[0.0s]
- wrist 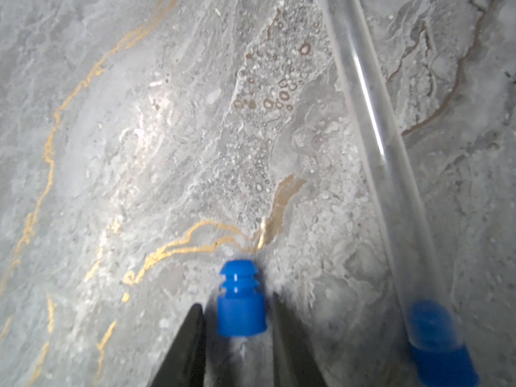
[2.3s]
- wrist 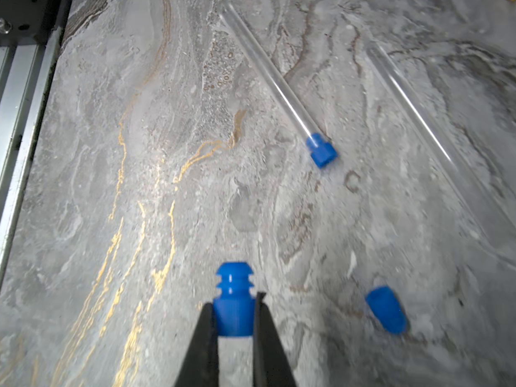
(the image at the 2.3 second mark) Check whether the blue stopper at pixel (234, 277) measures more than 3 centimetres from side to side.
No

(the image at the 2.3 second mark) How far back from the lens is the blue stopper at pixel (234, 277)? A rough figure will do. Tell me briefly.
About 9 centimetres.

